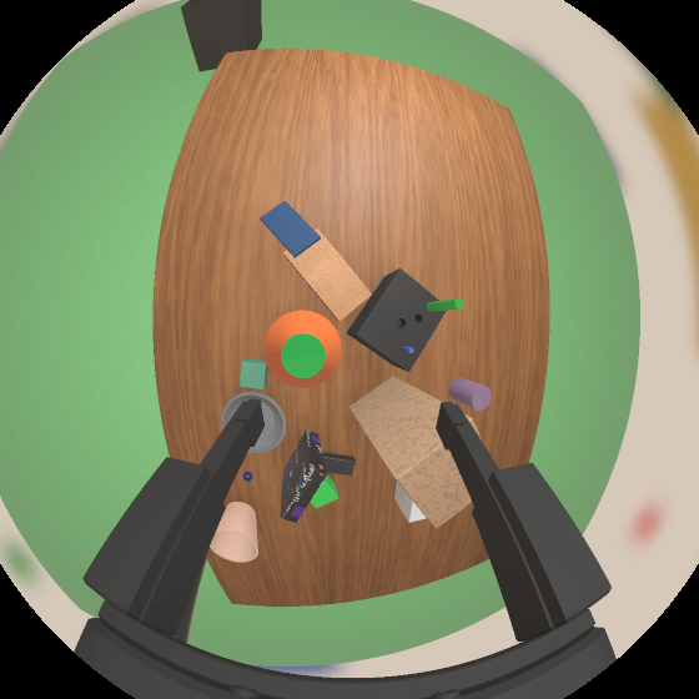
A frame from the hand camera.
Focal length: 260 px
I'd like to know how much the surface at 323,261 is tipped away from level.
0 degrees.

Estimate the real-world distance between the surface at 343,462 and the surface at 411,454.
17.0 centimetres.

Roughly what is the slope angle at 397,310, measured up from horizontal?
0 degrees.

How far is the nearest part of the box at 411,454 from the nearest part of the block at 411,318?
1.4 centimetres.

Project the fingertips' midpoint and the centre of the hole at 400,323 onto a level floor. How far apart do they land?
9.7 centimetres.

